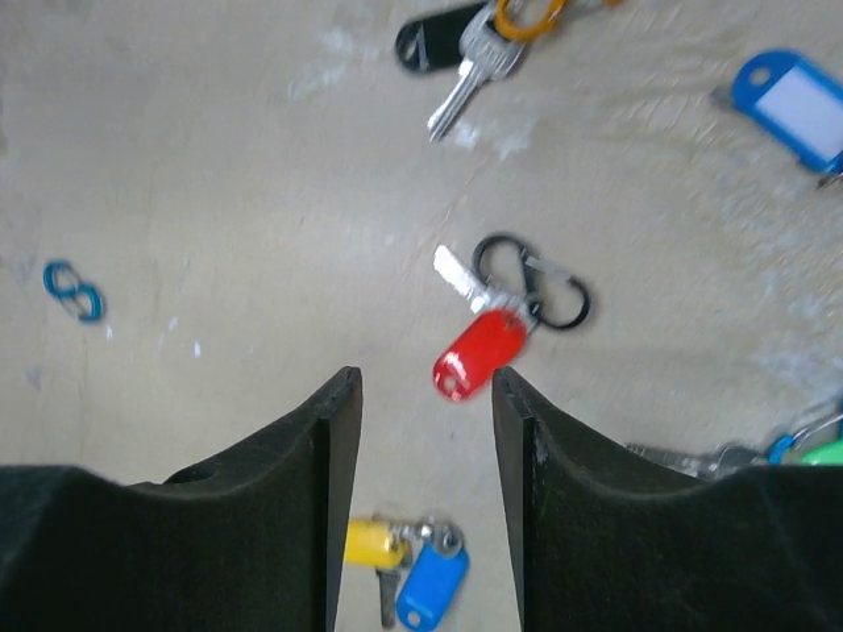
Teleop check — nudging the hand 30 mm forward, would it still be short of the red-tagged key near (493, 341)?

yep

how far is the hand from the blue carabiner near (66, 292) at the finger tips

The fingertips are 283 mm from the blue carabiner near (66, 292).

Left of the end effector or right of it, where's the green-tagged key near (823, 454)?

Right.

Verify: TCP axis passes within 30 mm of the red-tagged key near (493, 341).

nope

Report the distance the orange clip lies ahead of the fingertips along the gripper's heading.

Around 123 mm forward.

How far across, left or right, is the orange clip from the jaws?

Roughly 34 mm right for the orange clip.

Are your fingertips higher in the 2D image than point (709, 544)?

Yep.

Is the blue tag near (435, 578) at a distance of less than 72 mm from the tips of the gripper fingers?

nope

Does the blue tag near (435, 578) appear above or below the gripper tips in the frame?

In the frame, the blue tag near (435, 578) is below the gripper tips.

